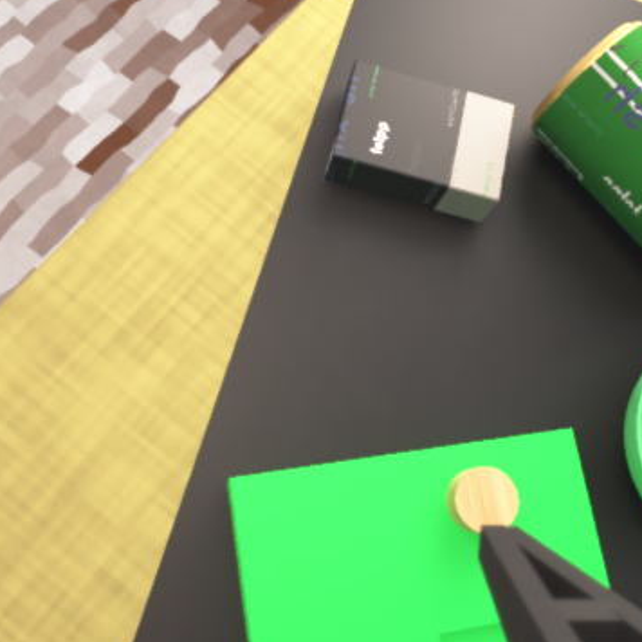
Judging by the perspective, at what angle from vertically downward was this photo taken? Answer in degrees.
19
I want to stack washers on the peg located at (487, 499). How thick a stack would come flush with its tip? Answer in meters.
0.012
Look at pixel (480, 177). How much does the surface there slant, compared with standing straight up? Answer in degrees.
90
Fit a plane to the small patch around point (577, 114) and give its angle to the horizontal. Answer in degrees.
65
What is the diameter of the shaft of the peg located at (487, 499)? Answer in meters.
0.026
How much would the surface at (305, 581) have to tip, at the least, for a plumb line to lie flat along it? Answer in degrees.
90
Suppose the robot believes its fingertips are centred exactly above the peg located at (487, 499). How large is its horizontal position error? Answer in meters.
0.112
